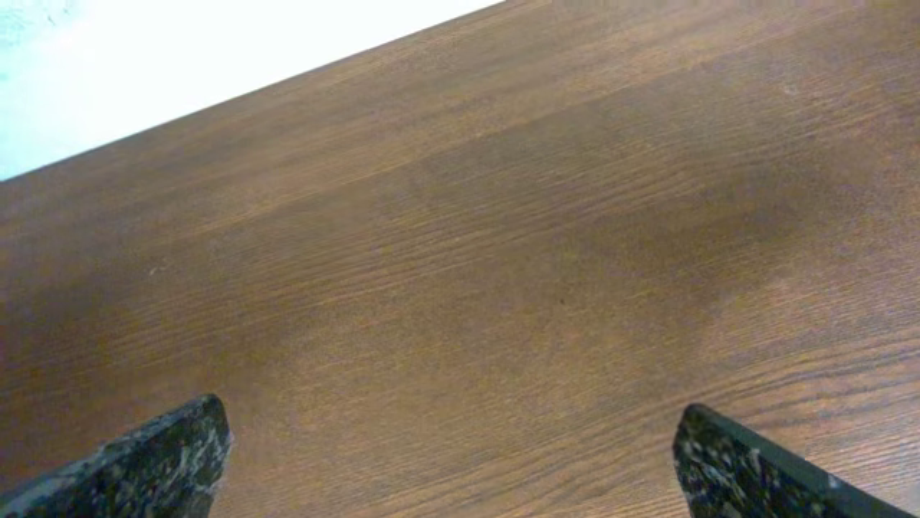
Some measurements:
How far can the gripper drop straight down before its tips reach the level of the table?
~8.6 inches

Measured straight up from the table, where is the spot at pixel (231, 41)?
~2.2 inches

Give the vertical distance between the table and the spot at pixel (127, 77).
~2.3 inches

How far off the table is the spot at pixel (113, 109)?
~1.3 inches

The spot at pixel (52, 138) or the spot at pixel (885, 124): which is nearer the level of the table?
The spot at pixel (885, 124)

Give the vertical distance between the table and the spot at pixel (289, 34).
~1.7 inches

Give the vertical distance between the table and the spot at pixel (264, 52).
~1.3 inches

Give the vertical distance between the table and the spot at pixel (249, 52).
~1.5 inches

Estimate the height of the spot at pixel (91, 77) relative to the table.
~2.7 inches

